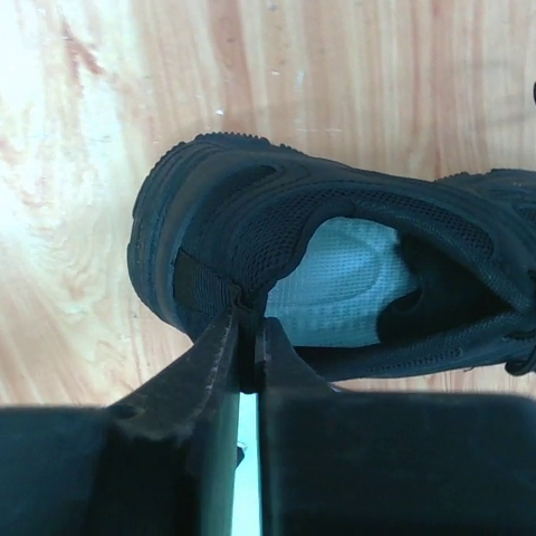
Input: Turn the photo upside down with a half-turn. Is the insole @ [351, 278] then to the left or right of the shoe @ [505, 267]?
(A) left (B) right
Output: (B)
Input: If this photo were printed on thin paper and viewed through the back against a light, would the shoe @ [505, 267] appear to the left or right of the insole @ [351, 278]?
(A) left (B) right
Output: (A)
